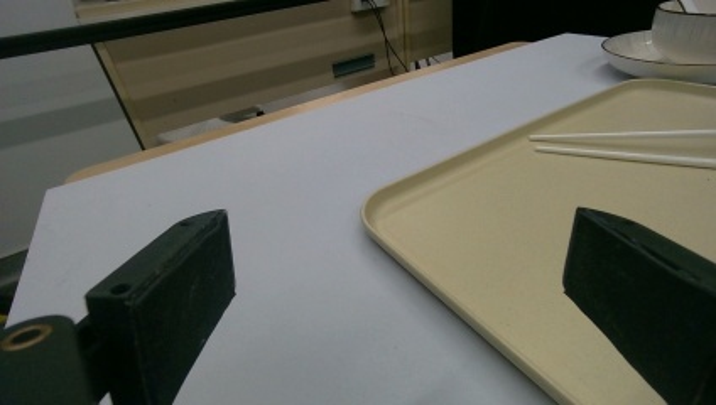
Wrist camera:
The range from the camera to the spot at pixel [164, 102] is 123.8 centimeters.
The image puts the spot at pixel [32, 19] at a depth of 94.9 centimeters.
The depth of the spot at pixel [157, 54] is 116.9 centimeters.
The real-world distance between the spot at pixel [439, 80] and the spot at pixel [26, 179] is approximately 124.5 centimeters.
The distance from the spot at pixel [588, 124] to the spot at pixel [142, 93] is 128.9 centimeters.
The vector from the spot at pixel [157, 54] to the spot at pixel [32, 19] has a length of 29.9 centimeters.
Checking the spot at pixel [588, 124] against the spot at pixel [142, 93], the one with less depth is the spot at pixel [588, 124].
